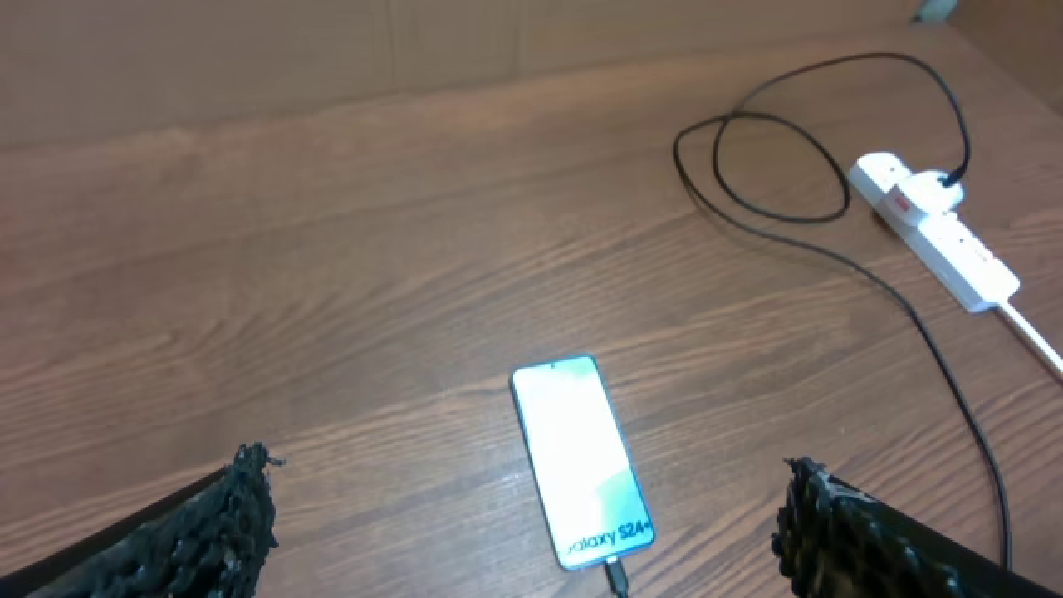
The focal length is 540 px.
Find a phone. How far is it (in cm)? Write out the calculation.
Pixel: (595, 509)
Edge pixels: (553, 360), (609, 557)
Size in pixels = sqrt((609 - 553)**2 + (557 - 360)**2) = 205 px
Real size ~ 15.7 cm
Distance = focal length * real size / size in pixels = 540 * 15.7 / 205 = 41.4 cm
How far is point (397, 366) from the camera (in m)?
0.45
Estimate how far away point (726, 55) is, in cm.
74.7
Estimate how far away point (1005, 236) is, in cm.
62.0
